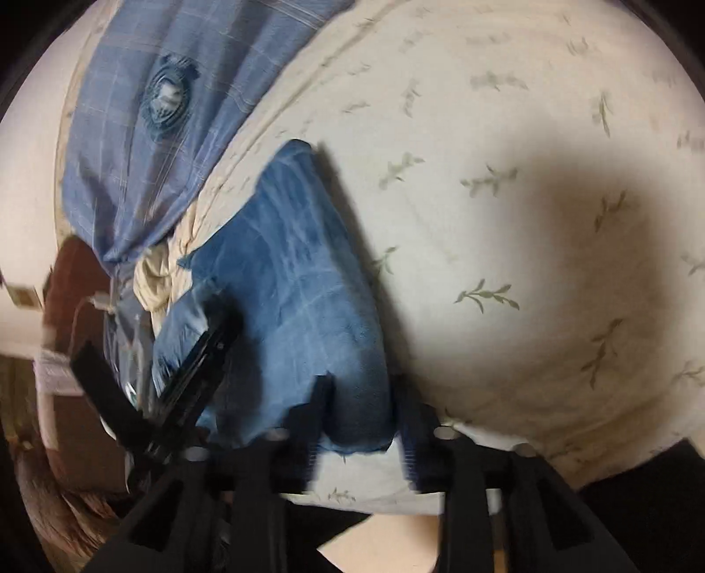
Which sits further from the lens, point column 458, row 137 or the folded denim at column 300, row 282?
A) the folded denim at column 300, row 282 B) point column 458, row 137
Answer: A) the folded denim at column 300, row 282
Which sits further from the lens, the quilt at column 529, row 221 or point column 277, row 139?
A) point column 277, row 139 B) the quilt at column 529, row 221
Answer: A) point column 277, row 139
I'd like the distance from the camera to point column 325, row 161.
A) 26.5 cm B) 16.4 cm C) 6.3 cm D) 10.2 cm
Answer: B) 16.4 cm
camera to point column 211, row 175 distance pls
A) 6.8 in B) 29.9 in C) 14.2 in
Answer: C) 14.2 in
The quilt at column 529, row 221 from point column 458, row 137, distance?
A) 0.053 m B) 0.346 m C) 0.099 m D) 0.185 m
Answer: A) 0.053 m
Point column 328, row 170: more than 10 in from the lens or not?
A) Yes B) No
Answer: B) No
